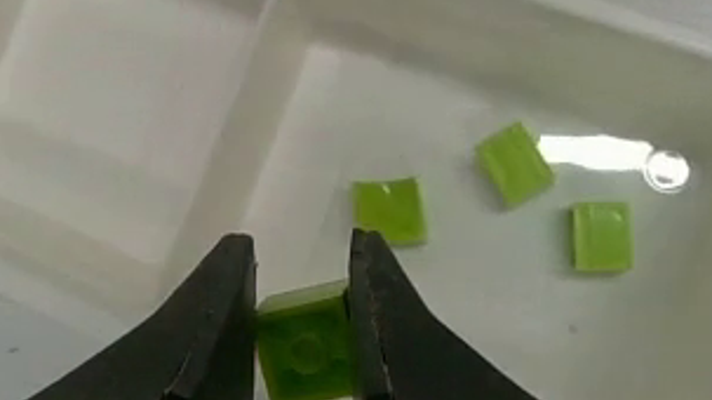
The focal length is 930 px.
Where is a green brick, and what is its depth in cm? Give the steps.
Location: (602, 222)
Endpoints: (602, 203), (602, 271)
Size in the image = 271 − 203 = 68 px
Actual size ≈ 1.6 cm
Distance = focal length × actual size ÷ size in the image = 930 × 1.6 ÷ 68 = 21.9 cm
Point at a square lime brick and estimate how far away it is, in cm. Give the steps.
Location: (508, 156)
Endpoints: (496, 135), (532, 196)
Size in the image = √((532 − 496)² + (196 − 135)²) = 71 px
Actual size ≈ 1.7 cm
Distance = focal length × actual size ÷ size in the image = 930 × 1.7 ÷ 71 = 22.3 cm
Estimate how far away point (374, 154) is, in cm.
24.1
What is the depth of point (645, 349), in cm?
22.2
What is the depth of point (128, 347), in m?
0.097
